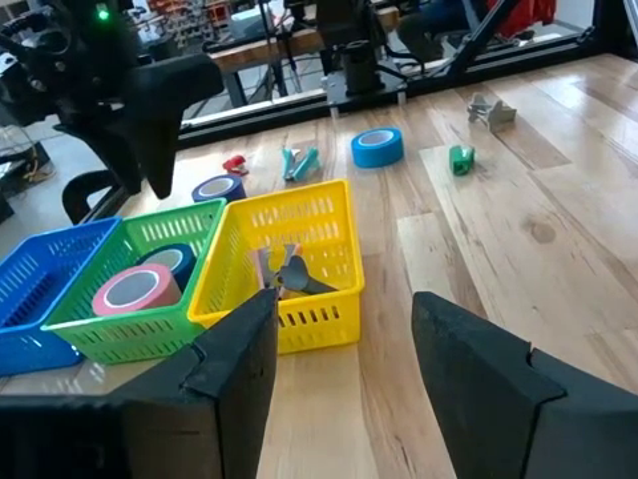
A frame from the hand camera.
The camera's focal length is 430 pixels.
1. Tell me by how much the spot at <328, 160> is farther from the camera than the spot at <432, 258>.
21.8 cm.
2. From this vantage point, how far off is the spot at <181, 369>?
6.6 cm.
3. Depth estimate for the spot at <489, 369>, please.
7.0 cm.
